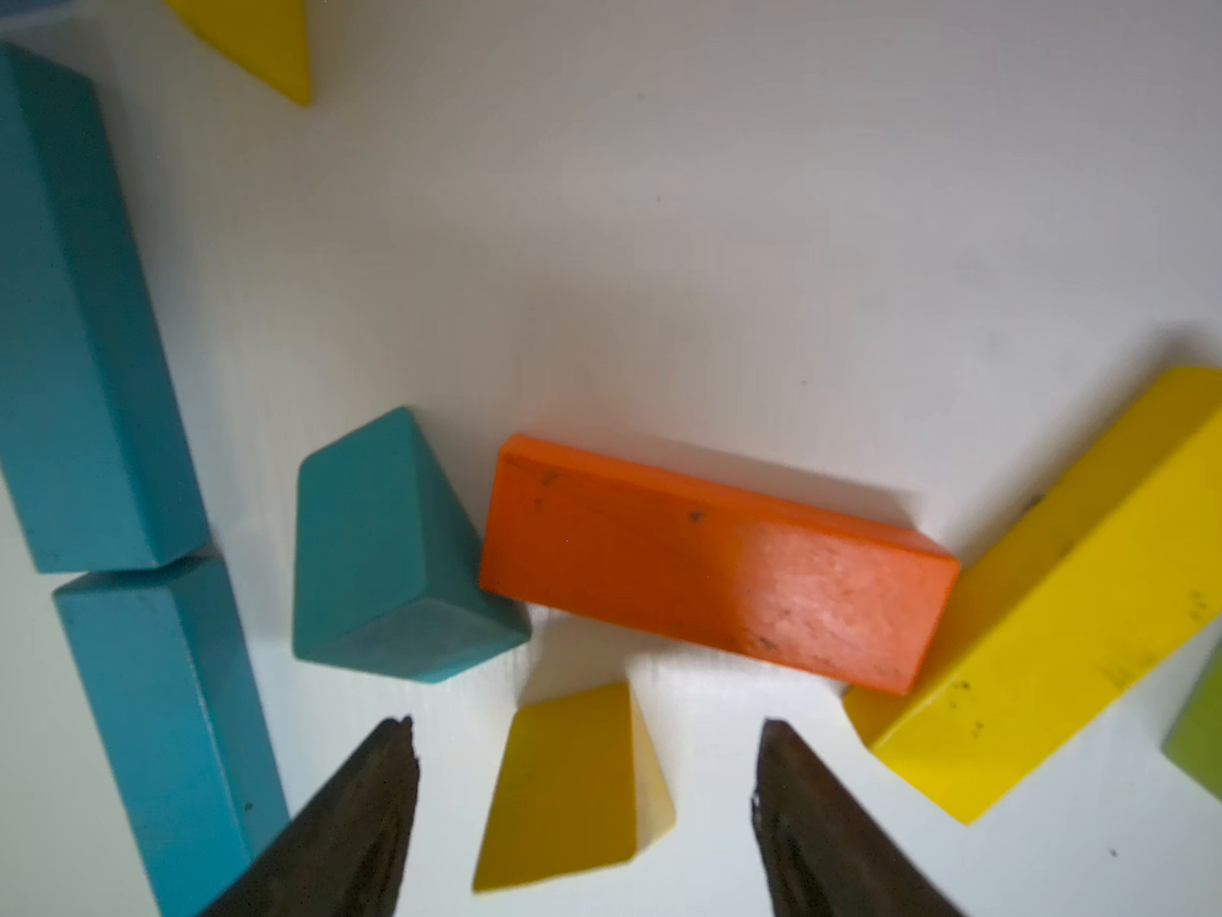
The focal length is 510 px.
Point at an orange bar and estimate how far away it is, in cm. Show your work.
Position in the image: (711, 562)
Opposite edges: (489, 510), (938, 621)
Span in the image = √((938 - 489)² + (621 - 510)²) = 463 px
True span ≈ 8.7 cm
Distance = focal length · true span / span in the image = 510 · 8.7 / 463 = 9.6 cm
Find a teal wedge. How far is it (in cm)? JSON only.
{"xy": [384, 549], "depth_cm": 9.3}
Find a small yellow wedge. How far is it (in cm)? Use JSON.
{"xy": [567, 794], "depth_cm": 9.4}
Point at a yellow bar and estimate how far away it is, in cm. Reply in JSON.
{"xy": [1091, 588], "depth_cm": 9.3}
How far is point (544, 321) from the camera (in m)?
0.10
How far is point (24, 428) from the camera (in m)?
0.10
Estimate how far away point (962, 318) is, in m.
0.09
